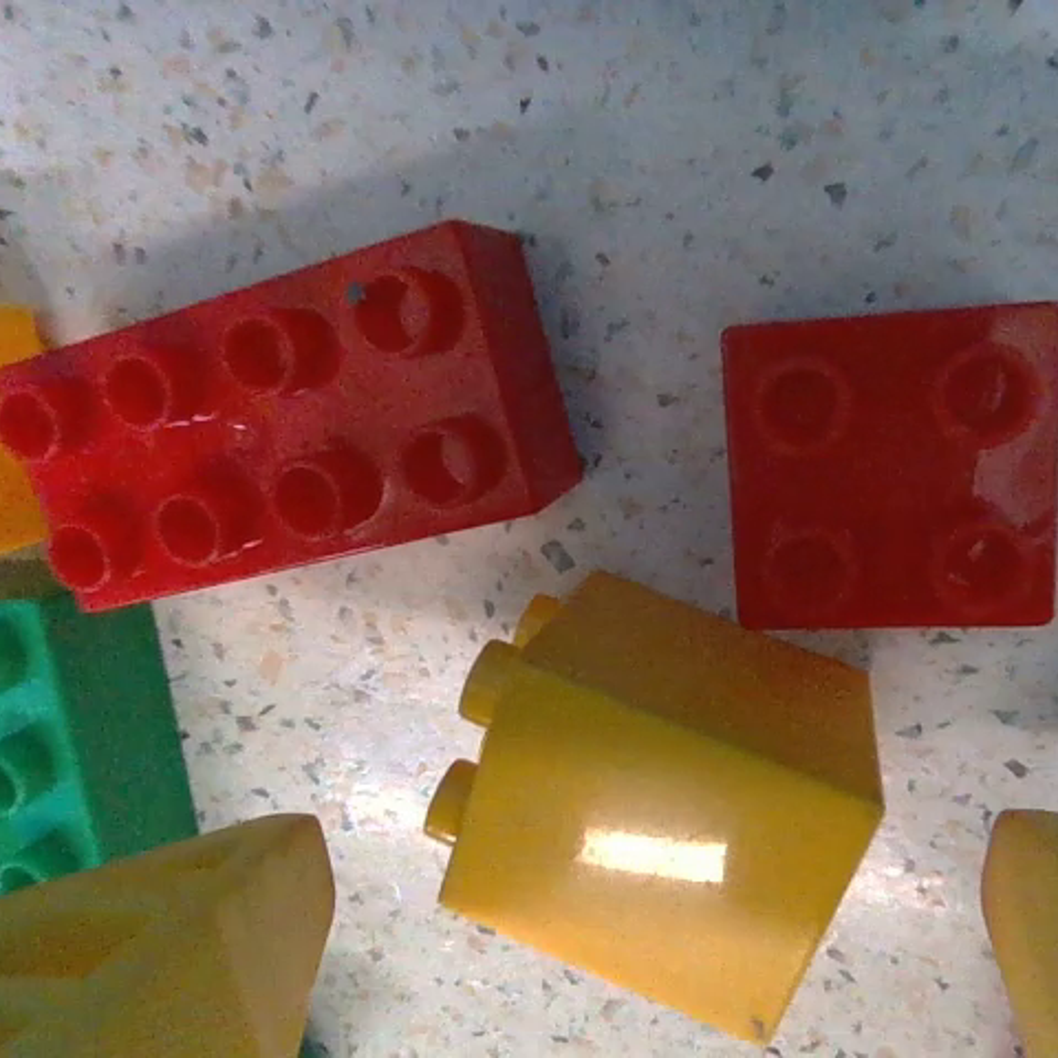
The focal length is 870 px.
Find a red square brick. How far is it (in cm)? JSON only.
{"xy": [898, 468], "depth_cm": 8.3}
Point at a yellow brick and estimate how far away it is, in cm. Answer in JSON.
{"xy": [660, 816], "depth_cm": 8.4}
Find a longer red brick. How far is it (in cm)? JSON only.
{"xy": [287, 406], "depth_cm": 9.5}
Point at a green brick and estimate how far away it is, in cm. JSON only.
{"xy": [34, 739], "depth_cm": 11.5}
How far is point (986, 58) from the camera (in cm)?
9.0
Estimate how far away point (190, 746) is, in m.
0.13
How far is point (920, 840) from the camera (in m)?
0.11
